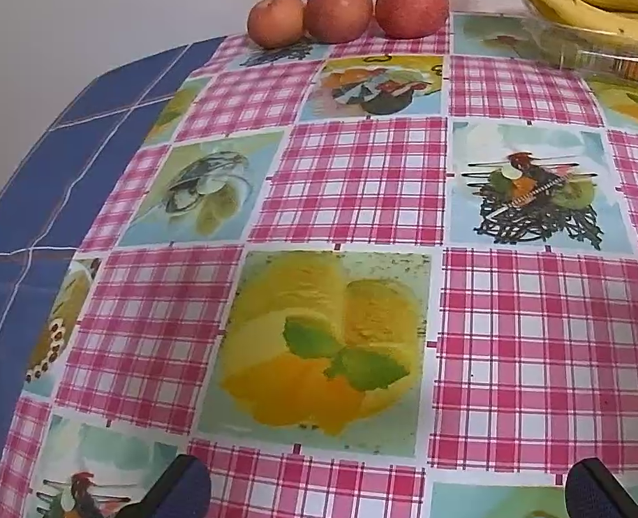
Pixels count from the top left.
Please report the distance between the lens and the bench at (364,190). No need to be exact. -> It's about 28 cm away.
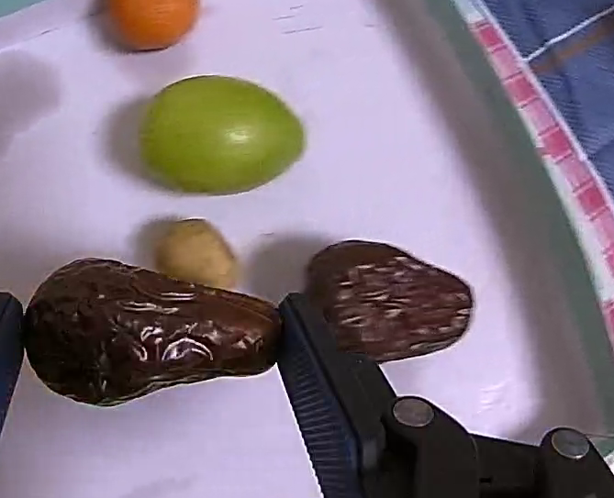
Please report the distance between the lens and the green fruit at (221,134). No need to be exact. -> It's about 16 cm away.
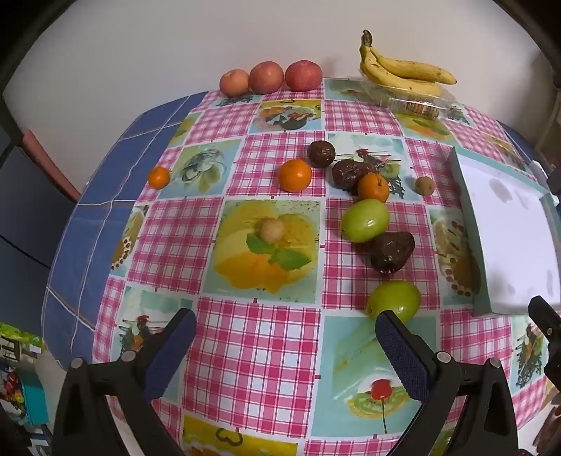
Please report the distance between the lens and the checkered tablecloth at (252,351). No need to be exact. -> It's about 17 cm away.
